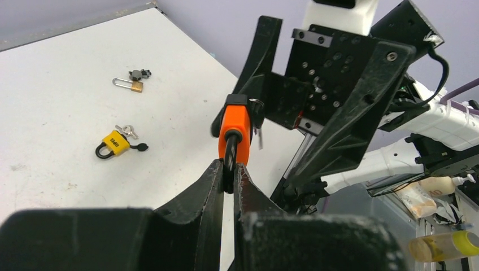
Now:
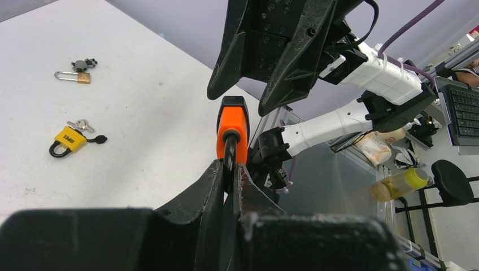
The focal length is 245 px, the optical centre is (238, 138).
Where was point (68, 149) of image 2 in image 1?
[112, 152]
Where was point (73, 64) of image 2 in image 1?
[130, 72]
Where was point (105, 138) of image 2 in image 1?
[147, 147]
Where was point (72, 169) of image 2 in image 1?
[112, 172]
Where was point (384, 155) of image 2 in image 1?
[428, 209]
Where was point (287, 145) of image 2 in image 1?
[325, 183]
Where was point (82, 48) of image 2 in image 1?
[140, 59]
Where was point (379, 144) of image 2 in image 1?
[423, 196]
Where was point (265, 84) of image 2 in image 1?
hidden
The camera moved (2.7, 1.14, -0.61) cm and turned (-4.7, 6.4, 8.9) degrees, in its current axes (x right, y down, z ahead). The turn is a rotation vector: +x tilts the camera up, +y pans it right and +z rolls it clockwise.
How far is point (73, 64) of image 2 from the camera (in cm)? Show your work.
In image 1: (130, 72)
Lens distortion: small
With the camera's turn undone = (130, 72) rotated by (4.7, -6.4, -8.9) degrees = (81, 67)
Parallax in x = 81 - 73 = 8 px, too small to triangulate
Depth ≈ 61.0 cm
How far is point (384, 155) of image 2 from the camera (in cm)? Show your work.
In image 1: (428, 209)
Lens distortion: small
With the camera's turn undone = (428, 209) rotated by (4.7, -6.4, -8.9) degrees = (391, 158)
Parallax in x = 391 - 384 = 7 px, too small to triangulate
Depth ≈ 94.8 cm
